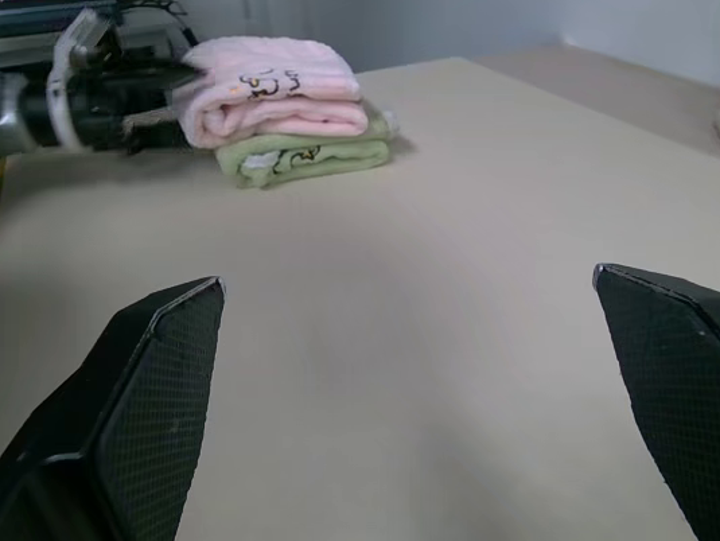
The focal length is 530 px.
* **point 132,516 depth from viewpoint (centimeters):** 6.3
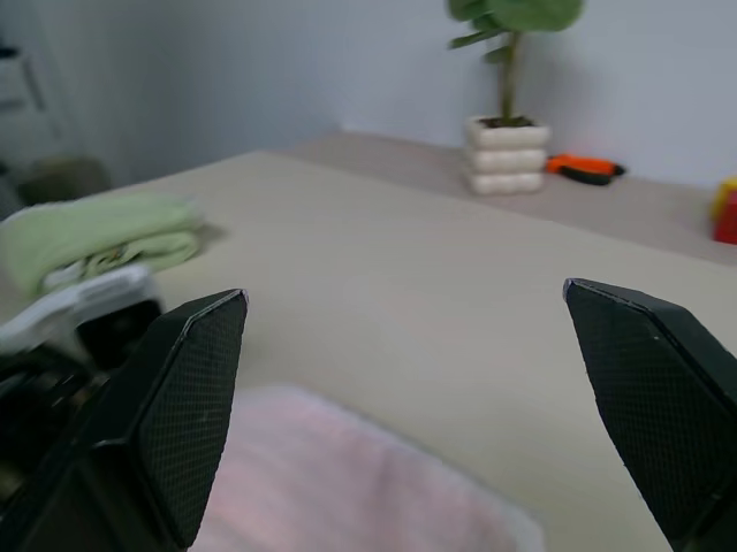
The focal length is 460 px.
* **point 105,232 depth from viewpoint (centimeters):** 38.5
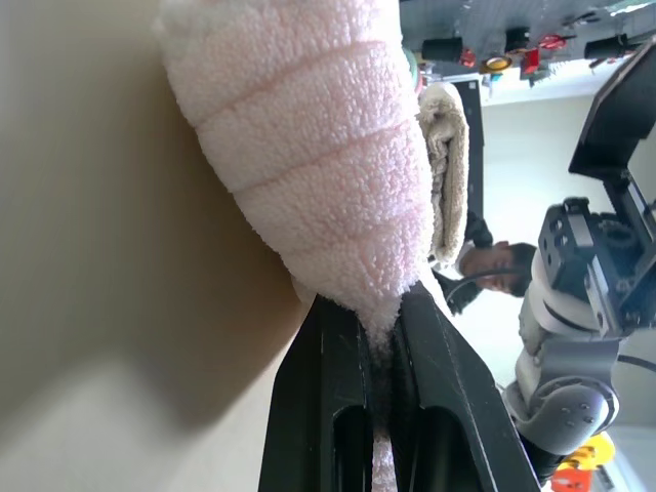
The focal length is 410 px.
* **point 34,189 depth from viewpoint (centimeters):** 5.6
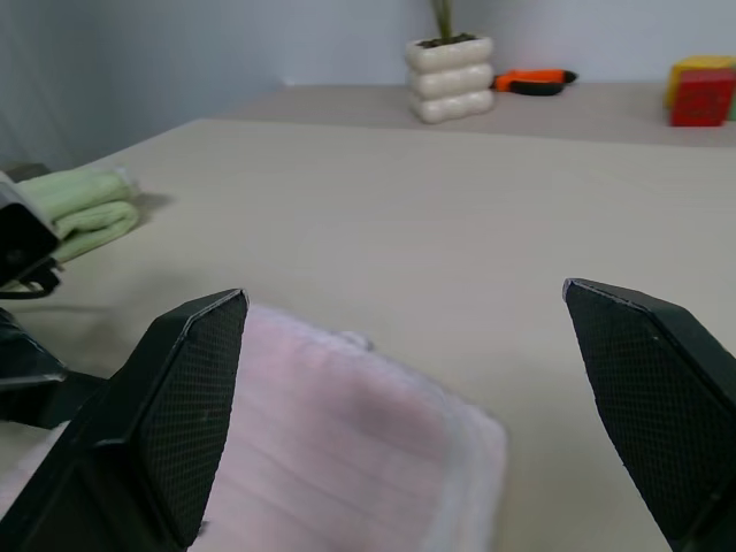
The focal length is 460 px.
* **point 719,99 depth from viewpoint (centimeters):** 37.9
